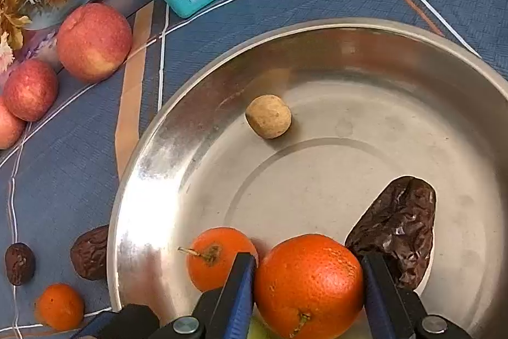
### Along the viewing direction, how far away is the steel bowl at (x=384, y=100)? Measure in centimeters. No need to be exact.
18 cm

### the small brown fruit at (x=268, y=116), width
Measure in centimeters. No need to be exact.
2 cm

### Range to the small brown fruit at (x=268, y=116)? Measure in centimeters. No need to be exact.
18 cm

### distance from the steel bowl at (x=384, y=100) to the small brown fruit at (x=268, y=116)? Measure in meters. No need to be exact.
0.06 m

